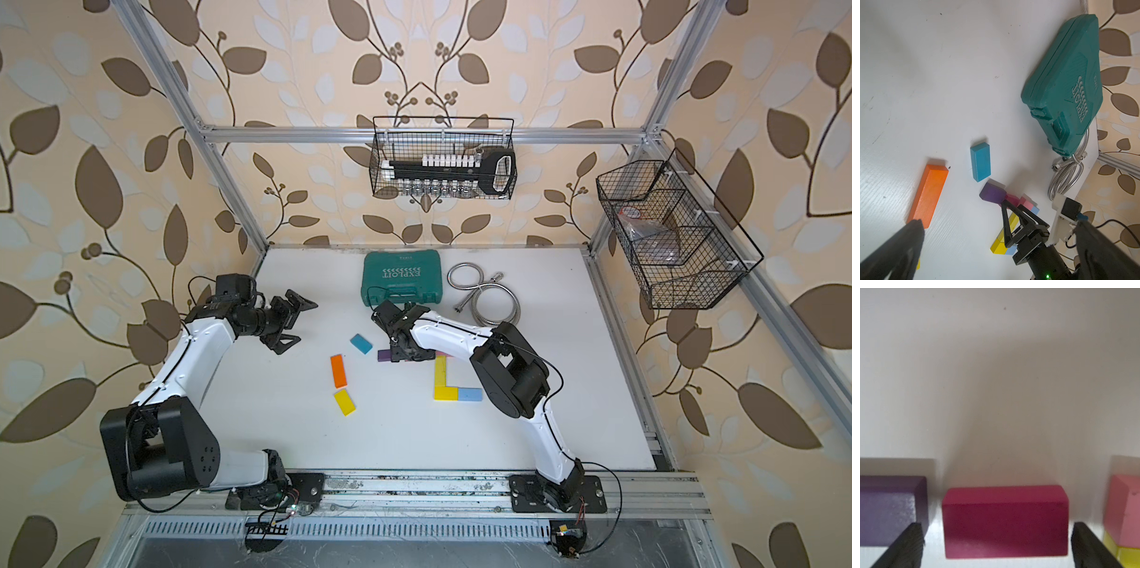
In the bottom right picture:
The magenta block at (1005, 510) lies at roughly 94 mm from the camera.
End to end, the magenta block at (1005, 510) spans about 58 mm.
